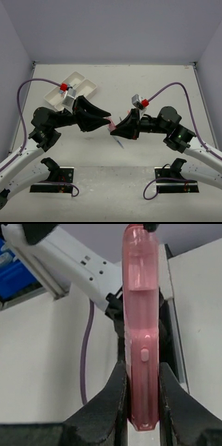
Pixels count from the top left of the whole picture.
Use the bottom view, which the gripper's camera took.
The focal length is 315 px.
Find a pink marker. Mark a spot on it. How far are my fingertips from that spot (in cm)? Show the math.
Where the fingertips would meet: at (146, 361), depth ≈ 14.9 cm
Pink marker: at (141, 319), depth ≈ 11.1 cm
Forward = object depth - fingertip depth = 11.1 - 14.9 = -3.8 cm
Right of the fingertips ≈ -0.1 cm
Down from the fingertips ≈ -1.9 cm
Straight-line distance = √(forward² + right² + down²) = √((-3.8)² + (-0.1)² + (-1.9)²) = 4.2 cm
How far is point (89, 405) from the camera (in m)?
0.093
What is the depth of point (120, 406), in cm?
9.3
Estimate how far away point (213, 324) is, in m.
0.558
